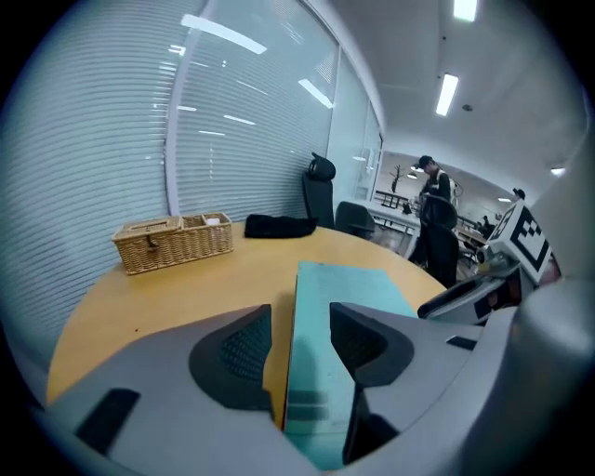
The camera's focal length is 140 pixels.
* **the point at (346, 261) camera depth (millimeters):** 415
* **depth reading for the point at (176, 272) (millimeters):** 260
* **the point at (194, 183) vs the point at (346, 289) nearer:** point at (346, 289)
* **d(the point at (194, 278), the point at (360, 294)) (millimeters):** 323
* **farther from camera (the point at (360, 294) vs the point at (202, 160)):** point at (202, 160)
